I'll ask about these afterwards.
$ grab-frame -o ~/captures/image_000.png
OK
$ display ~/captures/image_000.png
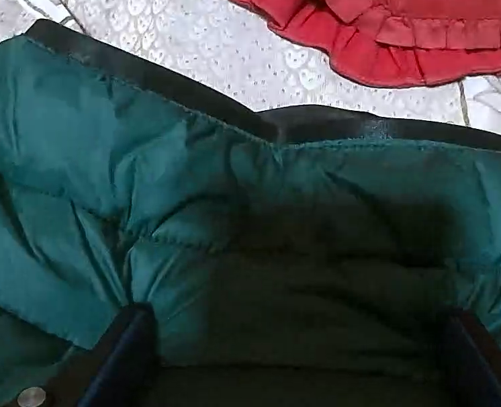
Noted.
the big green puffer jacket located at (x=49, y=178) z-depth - 0.117 m
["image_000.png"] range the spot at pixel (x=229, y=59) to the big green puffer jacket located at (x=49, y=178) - 0.130 m
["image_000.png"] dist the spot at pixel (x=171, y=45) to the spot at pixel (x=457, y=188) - 0.172 m
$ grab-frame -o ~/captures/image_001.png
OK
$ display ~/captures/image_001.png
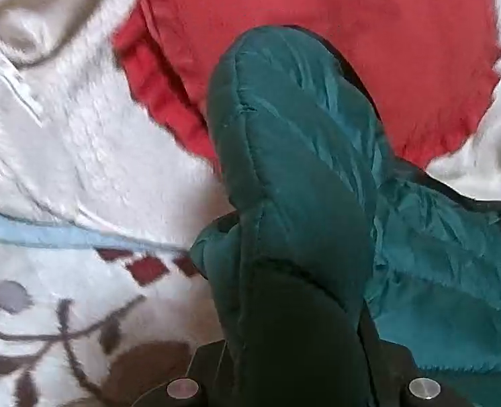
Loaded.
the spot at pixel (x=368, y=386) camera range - 0.074 m
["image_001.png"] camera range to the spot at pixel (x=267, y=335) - 0.080 m
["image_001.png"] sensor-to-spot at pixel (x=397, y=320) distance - 0.172 m
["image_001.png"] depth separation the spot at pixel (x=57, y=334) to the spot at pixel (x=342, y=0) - 0.095 m
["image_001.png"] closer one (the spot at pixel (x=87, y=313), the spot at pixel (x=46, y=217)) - the spot at pixel (x=87, y=313)
